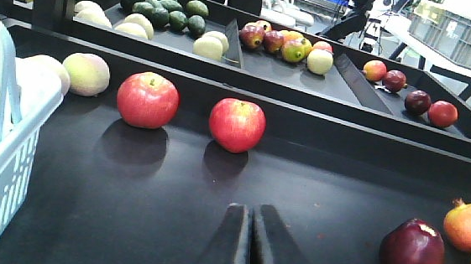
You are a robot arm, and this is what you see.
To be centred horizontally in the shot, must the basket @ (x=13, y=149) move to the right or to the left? Right
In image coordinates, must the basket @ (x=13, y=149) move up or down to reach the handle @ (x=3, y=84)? Up
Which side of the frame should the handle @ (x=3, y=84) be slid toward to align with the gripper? Right
